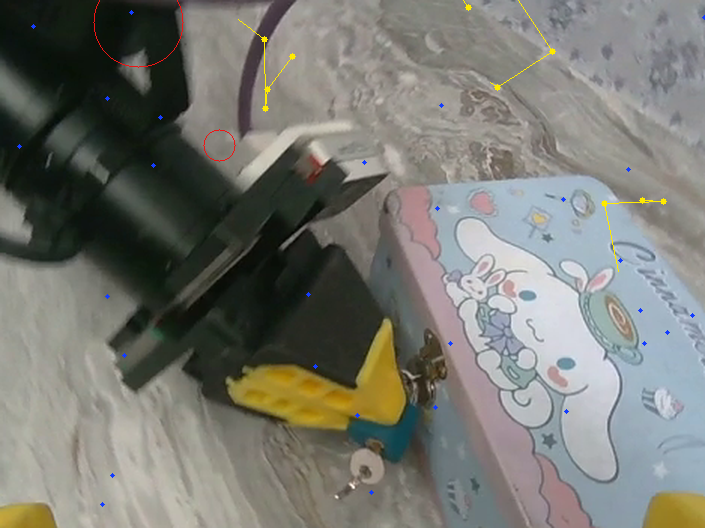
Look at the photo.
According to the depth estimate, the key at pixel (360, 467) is 23.7 centimeters from the camera.
